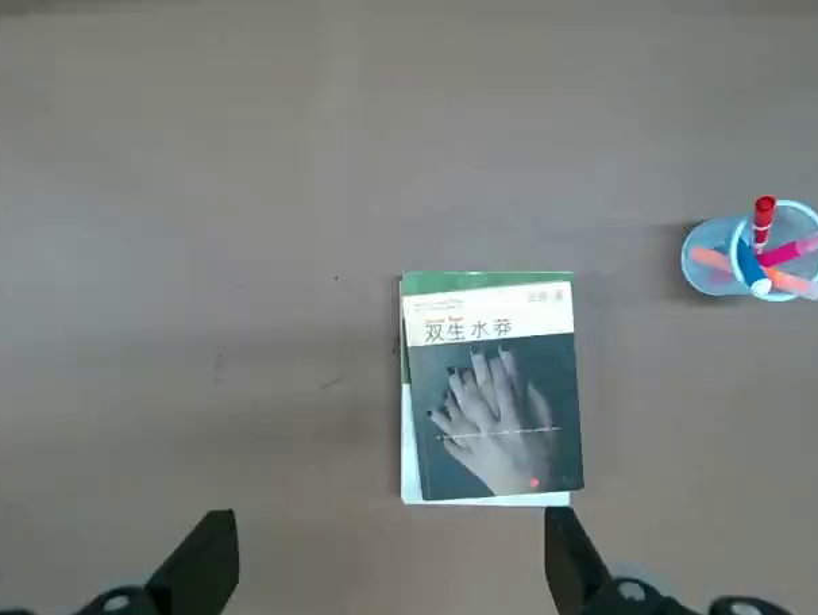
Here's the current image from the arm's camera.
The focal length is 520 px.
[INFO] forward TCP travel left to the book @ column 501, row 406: 0.362 m
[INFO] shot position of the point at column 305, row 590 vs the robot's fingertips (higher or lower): lower
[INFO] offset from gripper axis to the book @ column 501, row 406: right 0.084 m / down 0.067 m
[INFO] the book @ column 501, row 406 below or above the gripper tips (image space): above
